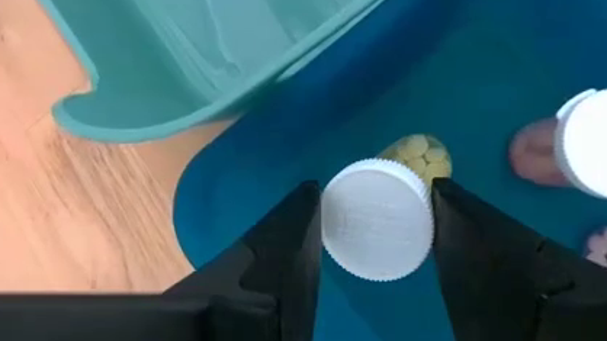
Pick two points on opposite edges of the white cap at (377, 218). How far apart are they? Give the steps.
Real size ≈ 2.6 cm
Opposite edges: (377, 160), (377, 280)
Size in the image = 280 - 160 = 120 px
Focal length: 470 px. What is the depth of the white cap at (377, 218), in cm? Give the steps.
Distance from the camera = focal length × real size / size in the image = 470 × 2.6 / 120 = 10.2 cm
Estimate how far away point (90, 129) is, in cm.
10.6
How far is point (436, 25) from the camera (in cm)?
15.4
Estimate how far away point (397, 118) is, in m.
0.177
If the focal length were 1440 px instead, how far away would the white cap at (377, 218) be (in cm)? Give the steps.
Distance from the camera = focal length × real size / size in the image = 1440 × 2.6 / 120 = 31.2 cm
